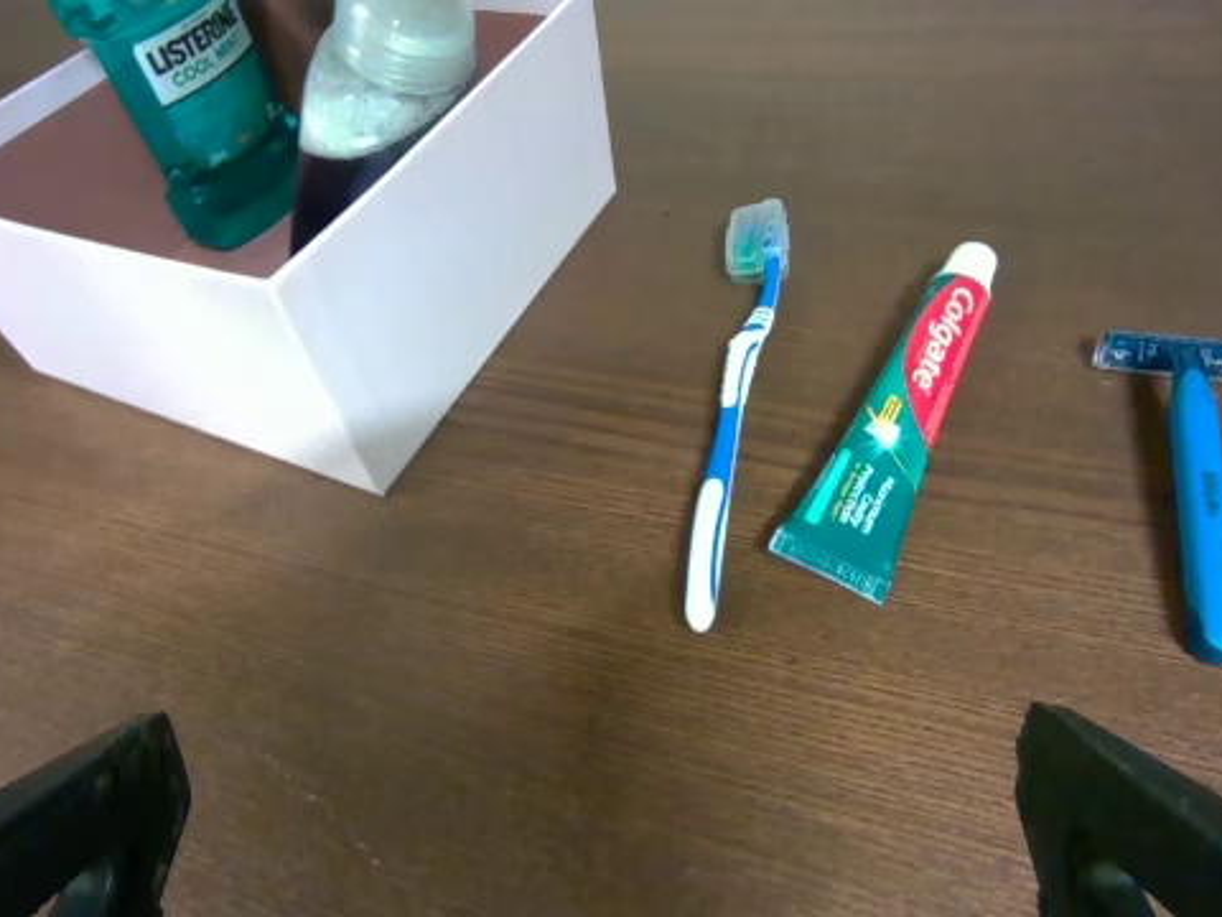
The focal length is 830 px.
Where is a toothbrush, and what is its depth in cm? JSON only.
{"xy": [759, 230], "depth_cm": 32.7}
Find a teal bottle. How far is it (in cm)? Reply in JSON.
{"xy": [171, 47], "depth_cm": 32.8}
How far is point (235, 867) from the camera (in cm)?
21.0
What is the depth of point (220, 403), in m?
0.290
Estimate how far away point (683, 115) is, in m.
0.421
